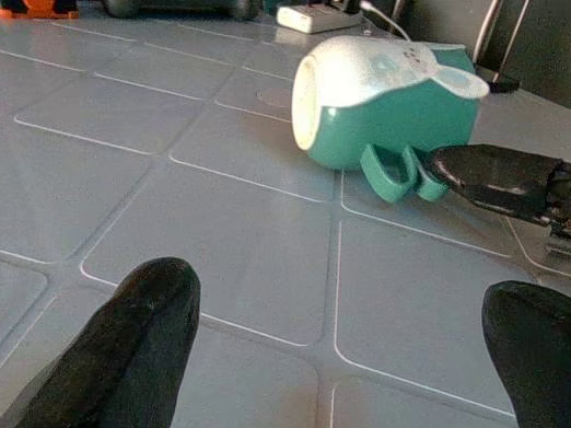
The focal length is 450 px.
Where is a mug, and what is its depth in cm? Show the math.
Location: (377, 103)
Edges: (292, 112), (471, 127)
Size in the image = sqrt((471 - 292)^2 + (127 - 112)^2) = 180 px
Actual size: about 10.5 cm
Distance from the camera = focal length * actual size / size in the image = 450 * 10.5 / 180 = 26.2 cm
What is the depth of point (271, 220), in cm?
22.9
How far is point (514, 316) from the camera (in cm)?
8.9
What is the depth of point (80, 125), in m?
0.280
